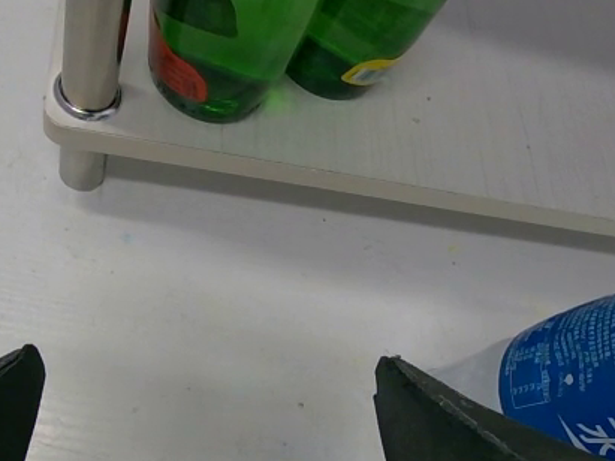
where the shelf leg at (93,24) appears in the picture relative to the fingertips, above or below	Above.
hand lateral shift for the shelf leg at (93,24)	4.8 centimeters to the left.
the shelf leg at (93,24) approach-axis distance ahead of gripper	13.9 centimeters.
